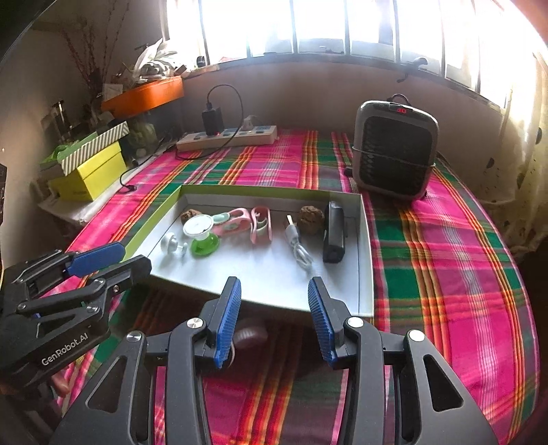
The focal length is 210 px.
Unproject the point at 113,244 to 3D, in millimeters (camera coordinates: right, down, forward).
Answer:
(-137, 13, 144)

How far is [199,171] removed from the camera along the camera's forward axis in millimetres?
383

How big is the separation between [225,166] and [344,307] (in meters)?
0.353

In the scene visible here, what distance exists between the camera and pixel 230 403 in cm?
11.5

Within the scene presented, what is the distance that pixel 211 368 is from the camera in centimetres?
6.5

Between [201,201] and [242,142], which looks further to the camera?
[242,142]

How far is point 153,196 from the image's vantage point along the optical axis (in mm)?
332

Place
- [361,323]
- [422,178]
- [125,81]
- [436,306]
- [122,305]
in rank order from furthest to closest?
[125,81] > [422,178] > [122,305] > [436,306] > [361,323]

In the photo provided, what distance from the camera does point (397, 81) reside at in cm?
37.3

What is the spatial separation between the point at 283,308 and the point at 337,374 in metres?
0.070

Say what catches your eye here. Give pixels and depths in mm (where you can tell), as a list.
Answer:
- white knob [171, 244]: 214 mm
- green-and-white spool [202, 236]: 208 mm
- grey heater [393, 147]: 222 mm
- white cable [297, 246]
- black charger [213, 120]: 449 mm
- small roll [249, 337]: 133 mm

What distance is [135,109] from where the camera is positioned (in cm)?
42.3

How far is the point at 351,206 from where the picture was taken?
9.24 inches

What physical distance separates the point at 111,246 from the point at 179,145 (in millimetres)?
421

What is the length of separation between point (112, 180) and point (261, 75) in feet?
1.622

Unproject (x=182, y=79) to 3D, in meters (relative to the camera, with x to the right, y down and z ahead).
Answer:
(-0.287, -0.478, 0.501)

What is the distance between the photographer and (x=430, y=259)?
188 mm

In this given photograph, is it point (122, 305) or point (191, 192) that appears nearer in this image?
point (122, 305)
